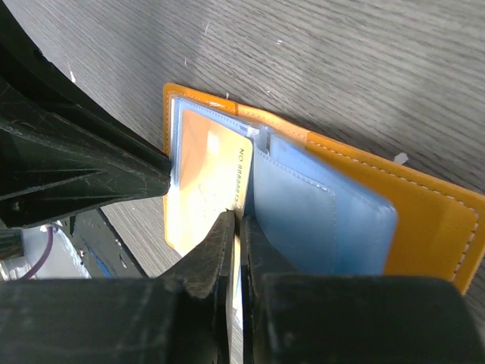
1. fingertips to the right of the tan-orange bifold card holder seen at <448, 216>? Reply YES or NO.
NO.
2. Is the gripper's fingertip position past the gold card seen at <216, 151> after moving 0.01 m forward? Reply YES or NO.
NO.
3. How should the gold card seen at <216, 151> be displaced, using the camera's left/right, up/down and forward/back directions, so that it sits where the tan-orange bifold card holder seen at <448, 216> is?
Right by 0.069 m, down by 0.023 m and back by 0.058 m.
